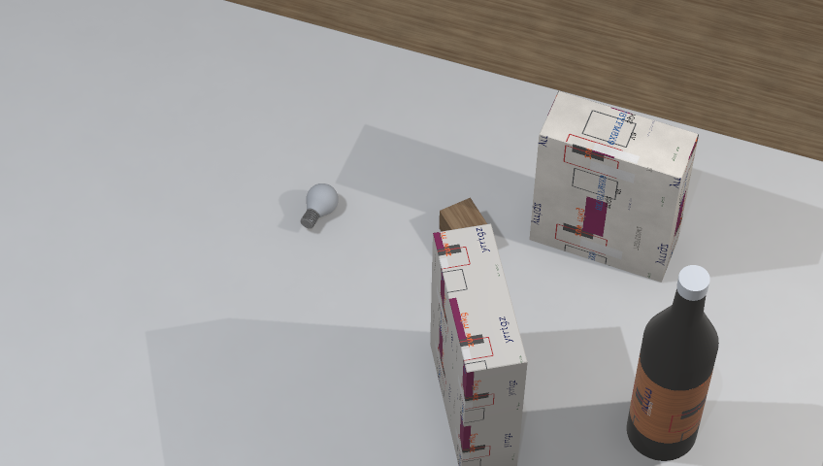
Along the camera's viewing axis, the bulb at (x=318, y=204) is 2.38 m out.
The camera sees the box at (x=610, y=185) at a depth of 2.25 m.
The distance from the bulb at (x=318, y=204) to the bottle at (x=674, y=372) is 0.50 m.
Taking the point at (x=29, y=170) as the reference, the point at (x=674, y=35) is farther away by 1.27 m.
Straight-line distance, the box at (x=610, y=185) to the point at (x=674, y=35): 1.52 m.
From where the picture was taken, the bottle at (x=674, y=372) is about 2.08 m away.
